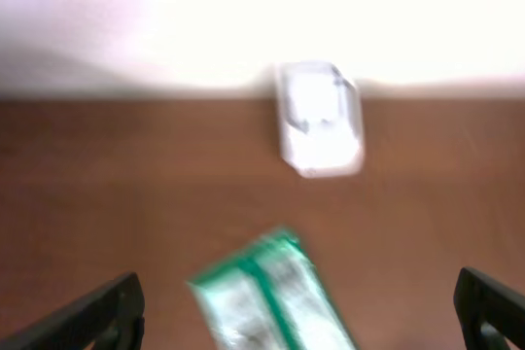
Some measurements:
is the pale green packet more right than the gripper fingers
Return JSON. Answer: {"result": false}
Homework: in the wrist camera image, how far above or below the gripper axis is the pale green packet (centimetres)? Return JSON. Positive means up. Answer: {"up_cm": -24.2}
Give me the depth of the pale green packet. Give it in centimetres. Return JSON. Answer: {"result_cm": 40.5}
